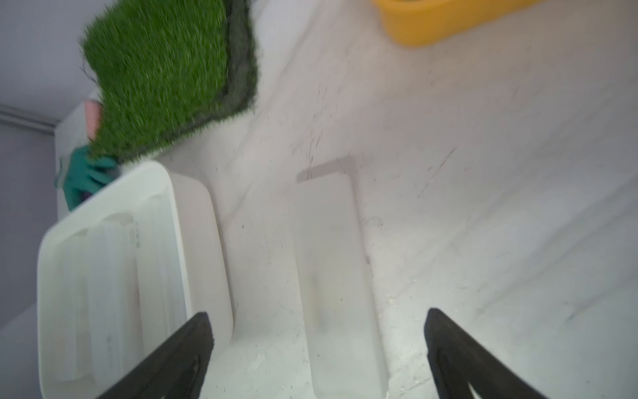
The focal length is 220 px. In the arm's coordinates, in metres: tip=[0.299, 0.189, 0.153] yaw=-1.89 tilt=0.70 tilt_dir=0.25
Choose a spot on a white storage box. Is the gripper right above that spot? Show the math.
White storage box: pixel (131, 270)
Spot straight below the gripper: (374, 265)
Error right in the picture ≈ -0.362 m
Error up in the picture ≈ -0.032 m
Picture right, in the arm's axes = (cos(yaw), sin(yaw)) = (cos(-1.89), sin(-1.89)) = (-0.314, -0.949)
Picture up, in the arm's axes = (-sin(yaw), cos(yaw)) = (0.949, -0.314)
Move = error right * picture right + error up * picture up = -0.362 * (-0.314, -0.949) + (-0.032) * (0.949, -0.314) = (0.083, 0.354) m
New position = tip + move = (0.299, 0.189) + (0.083, 0.354) = (0.382, 0.543) m
Length of the move = sqrt(0.083^2 + 0.354^2) = 0.364 m
Lined up (within 0.02 m)? 0.364 >= 0.02, so no
